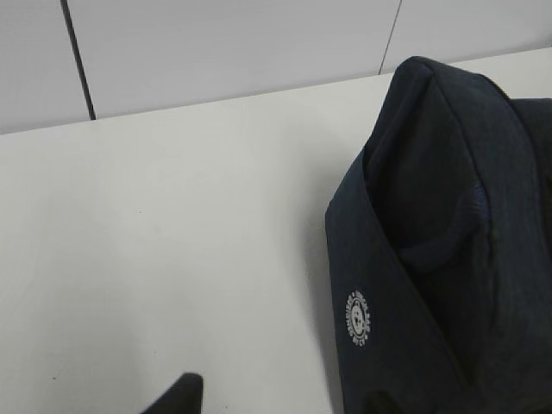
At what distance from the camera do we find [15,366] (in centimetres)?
29.6

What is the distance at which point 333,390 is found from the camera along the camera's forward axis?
309 millimetres

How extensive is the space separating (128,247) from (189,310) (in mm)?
76

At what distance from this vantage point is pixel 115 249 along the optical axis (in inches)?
13.76

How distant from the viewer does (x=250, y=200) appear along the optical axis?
38.9 cm

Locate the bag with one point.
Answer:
(431, 260)

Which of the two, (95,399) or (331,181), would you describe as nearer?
(95,399)

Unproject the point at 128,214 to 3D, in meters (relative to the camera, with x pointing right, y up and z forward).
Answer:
(-0.131, -0.017, 0.368)

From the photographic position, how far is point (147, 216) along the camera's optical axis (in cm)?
36.9

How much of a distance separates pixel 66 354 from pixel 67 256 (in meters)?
0.077

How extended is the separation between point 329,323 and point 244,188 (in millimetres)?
143

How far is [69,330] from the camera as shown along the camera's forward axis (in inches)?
12.30

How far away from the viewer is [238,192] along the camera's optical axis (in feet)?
1.288

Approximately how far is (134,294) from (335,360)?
0.163 meters

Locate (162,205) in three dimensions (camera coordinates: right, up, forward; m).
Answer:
(-0.103, -0.009, 0.377)

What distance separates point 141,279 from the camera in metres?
0.339
